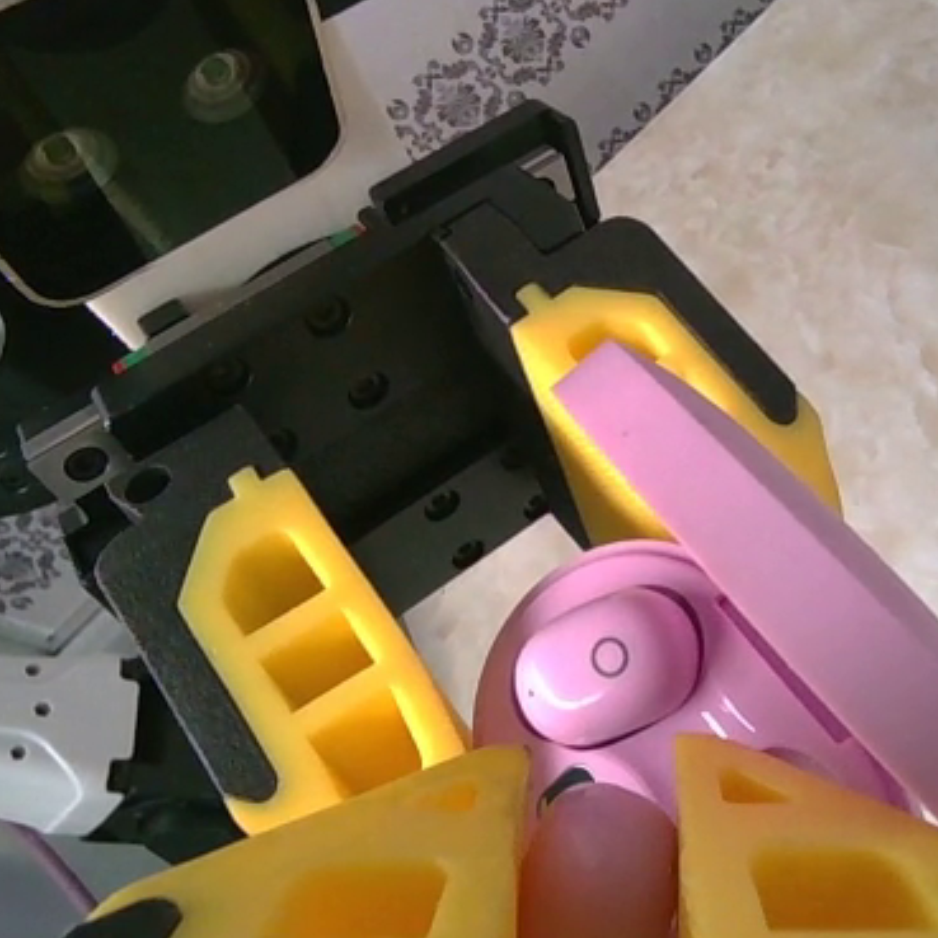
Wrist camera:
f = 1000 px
the pink earbud at pixel (608,669) len (mm): 21
the pink lid at pixel (824,601) camera range (mm): 77
the pink earbud at pixel (608,669) width estimate (mm): 14
the pink earbud at pixel (608,669) to the pink lid at pixel (824,601) dist (mm): 36
the pink earbud at pixel (608,669) observed depth (mm): 107
